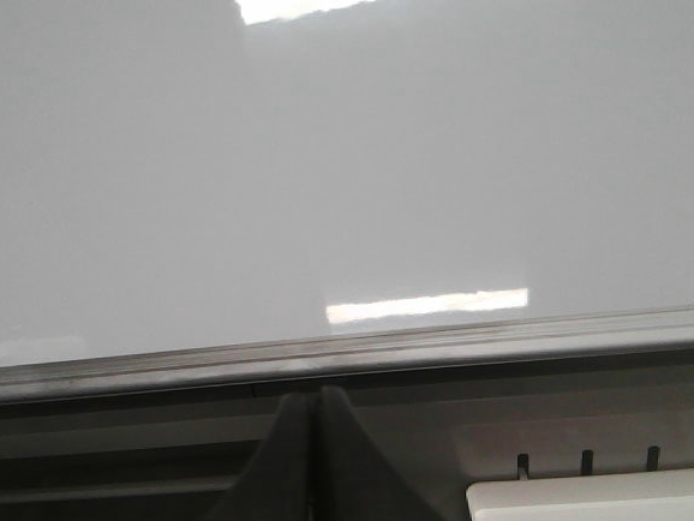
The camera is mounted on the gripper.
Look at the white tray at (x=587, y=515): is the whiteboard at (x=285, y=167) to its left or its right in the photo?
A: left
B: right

A

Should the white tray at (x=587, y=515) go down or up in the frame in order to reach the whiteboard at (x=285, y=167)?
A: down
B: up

B

